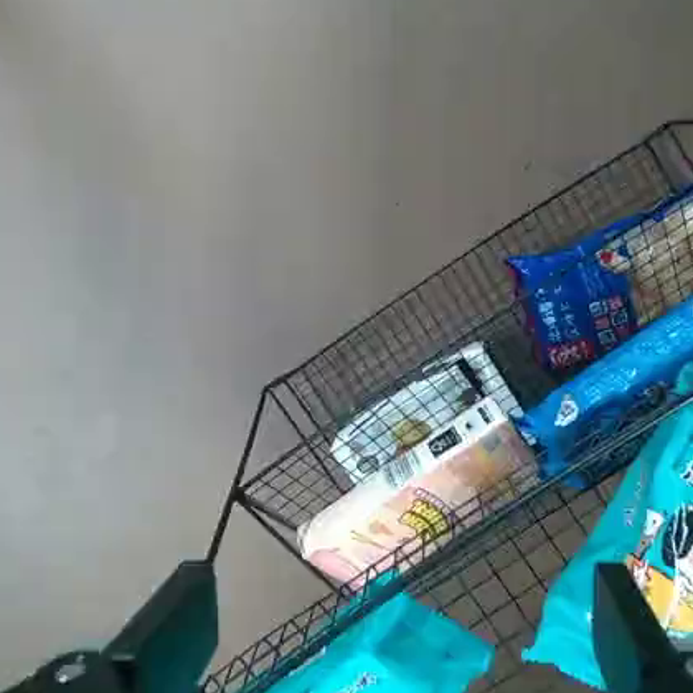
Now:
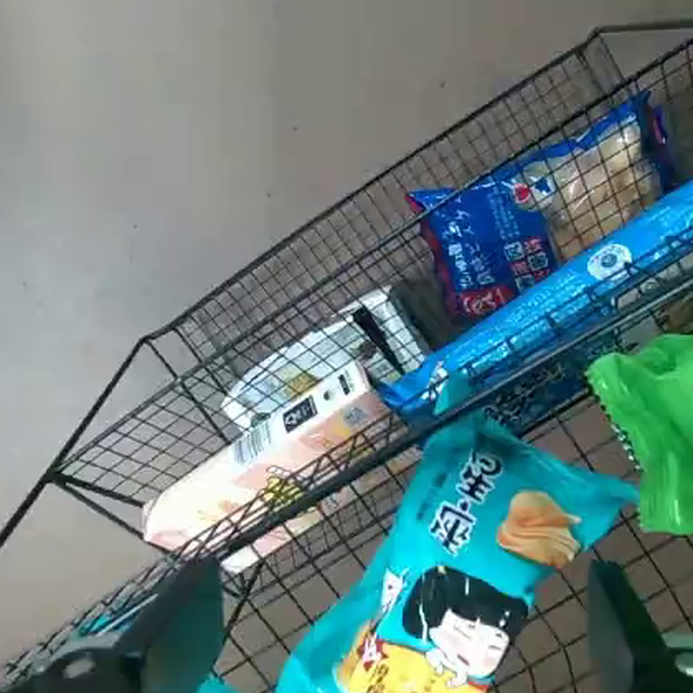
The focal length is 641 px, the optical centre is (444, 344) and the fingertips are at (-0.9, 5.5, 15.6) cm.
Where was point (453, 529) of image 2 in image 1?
out of view
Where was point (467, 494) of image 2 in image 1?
out of view
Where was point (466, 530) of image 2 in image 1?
out of view
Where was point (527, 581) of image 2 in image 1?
out of view
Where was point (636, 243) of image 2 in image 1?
out of view
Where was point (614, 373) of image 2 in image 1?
out of view
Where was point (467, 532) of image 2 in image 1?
out of view
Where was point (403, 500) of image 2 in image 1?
[659, 456]
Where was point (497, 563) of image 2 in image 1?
out of view
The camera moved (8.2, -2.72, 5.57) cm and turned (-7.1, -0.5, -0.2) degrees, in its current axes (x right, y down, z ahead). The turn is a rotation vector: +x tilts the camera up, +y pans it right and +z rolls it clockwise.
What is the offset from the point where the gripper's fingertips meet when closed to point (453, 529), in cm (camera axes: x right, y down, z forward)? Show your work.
Same point in image 1: out of view, so can't triangulate
Estimated depth ≈ 15.0 cm
Right of the camera = (x - centre x) · depth / focal length = (453 - 444) · 15.0 / 641 = 0.2 cm
Down from the camera = (y - centre y) · depth / focal length = (529 - 344) · 15.0 / 641 = 4.3 cm
Offset = (right, down, depth) - fingertips = (0.2, 4.3, 15.0) - (-0.9, 5.5, 15.6) = (1.1, -1.2, -0.6) cm
Would the fingertips close on that exact spot? maybe
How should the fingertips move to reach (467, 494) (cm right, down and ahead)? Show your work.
Same point in image 1: out of view, so can't triangulate
Estimated depth ≈ 15.1 cm
Right of the camera = (x - centre x) · depth / focal length = (467 - 444) · 15.1 / 641 = 0.5 cm
Down from the camera = (y - centre y) · depth / focal length = (494 - 344) · 15.1 / 641 = 3.5 cm
Offset = (right, down, depth) - fingertips = (0.5, 3.5, 15.1) - (-0.9, 5.5, 15.6) = (1.4, -2.0, -0.5) cm
Would the fingertips close on that exact spot? no
